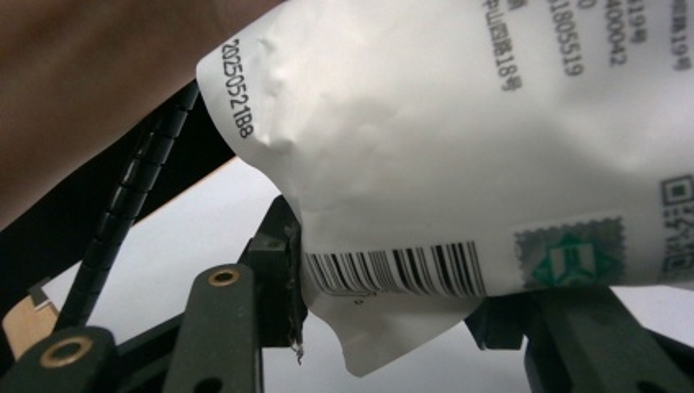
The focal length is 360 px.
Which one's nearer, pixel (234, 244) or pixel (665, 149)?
pixel (665, 149)

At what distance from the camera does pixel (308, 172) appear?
6.7 centimeters

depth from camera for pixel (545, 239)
5.8 centimeters

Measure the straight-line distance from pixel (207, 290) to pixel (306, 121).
3.7 centimeters

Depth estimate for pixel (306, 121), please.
6.4 centimeters

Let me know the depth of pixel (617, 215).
5.4 centimeters

